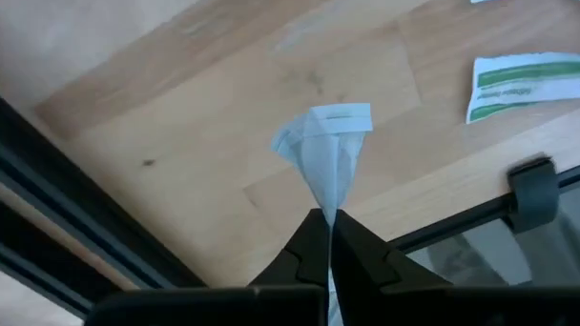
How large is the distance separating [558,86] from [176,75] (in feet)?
0.614

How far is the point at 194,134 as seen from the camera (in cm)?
15.9

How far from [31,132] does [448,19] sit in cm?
20.3

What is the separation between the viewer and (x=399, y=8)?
133 mm

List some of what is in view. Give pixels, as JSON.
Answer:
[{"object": "small flat white wrapped packet", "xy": [324, 154]}]

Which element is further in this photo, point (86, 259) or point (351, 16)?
point (86, 259)

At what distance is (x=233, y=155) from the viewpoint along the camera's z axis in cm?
16.7

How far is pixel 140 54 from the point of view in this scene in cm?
13.7

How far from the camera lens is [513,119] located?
16.6 centimetres

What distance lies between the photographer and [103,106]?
0.148m

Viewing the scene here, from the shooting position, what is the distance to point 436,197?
0.629ft

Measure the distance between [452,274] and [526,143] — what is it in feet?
0.368

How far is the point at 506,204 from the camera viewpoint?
0.651ft

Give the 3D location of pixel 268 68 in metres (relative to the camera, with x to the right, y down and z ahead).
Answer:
(-0.010, -0.044, 0.144)

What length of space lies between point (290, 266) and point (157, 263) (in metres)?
0.155

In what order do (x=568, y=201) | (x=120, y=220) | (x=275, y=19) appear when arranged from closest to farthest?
(x=275, y=19) < (x=120, y=220) < (x=568, y=201)

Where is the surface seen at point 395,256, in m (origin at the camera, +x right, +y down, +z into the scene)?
(0.024, 0.021, 0.068)

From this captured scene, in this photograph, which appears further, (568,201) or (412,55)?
(568,201)
